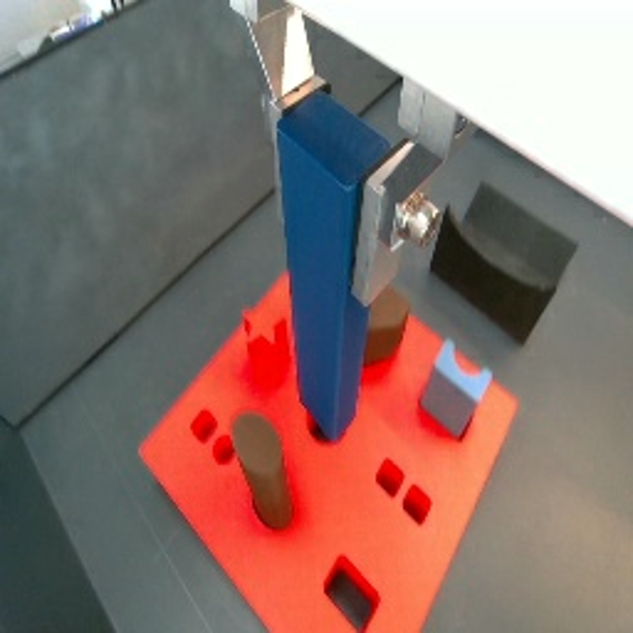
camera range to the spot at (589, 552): 32.5 cm.
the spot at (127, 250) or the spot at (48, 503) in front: The spot at (48, 503).
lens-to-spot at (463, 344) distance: 41.6 cm.
